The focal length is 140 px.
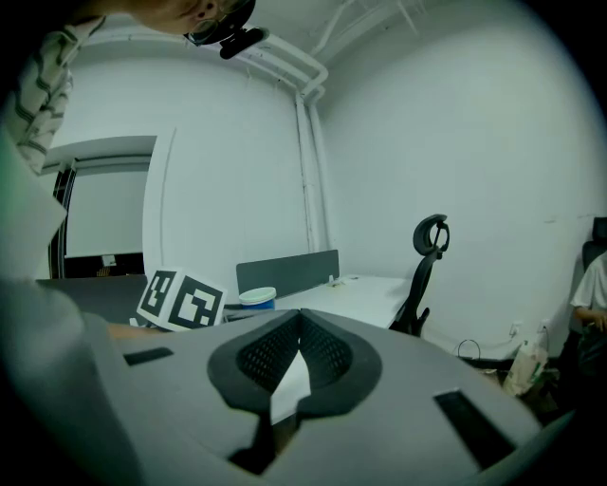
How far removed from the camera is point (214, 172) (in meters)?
0.762

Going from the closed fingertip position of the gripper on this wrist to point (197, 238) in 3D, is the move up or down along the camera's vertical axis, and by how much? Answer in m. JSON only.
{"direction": "up", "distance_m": 0.067}

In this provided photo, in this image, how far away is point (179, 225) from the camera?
63.5 cm

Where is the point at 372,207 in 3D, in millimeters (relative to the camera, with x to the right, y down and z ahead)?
(596, -280, 1089)

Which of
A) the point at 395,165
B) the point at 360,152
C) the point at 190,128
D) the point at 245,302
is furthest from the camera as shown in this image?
the point at 360,152

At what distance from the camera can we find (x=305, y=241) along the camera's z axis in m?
1.161

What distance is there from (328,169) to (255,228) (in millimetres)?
977

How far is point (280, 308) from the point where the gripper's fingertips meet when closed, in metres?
0.682

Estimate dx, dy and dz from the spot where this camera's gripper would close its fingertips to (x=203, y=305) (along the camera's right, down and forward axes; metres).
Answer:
(-0.101, 0.018, 0.028)

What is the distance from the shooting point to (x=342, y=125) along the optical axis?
1.195m

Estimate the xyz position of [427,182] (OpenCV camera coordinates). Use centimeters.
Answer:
(89.8, -41.4, 77.0)

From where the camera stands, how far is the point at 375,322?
1.576 ft

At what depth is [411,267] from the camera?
895 mm

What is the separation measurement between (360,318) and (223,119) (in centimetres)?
148.4

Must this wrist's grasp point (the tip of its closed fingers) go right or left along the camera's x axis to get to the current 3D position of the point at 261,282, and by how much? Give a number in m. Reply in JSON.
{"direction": "left", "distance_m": 0.209}

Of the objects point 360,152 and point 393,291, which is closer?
point 393,291

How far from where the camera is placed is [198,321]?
0.405 ft

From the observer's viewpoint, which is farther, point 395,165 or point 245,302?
point 395,165

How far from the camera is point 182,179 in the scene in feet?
2.110

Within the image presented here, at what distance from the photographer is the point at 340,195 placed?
1282 mm

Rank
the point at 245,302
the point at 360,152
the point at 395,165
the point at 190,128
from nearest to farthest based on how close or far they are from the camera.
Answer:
the point at 245,302
the point at 190,128
the point at 395,165
the point at 360,152

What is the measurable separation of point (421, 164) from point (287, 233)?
1127mm

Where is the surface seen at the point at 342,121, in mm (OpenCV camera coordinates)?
(444, -1245, 1190)

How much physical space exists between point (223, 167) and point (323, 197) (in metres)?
0.861

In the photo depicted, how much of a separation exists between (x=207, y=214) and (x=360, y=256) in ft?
3.902

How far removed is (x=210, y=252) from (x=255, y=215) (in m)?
0.364

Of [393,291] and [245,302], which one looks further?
[393,291]
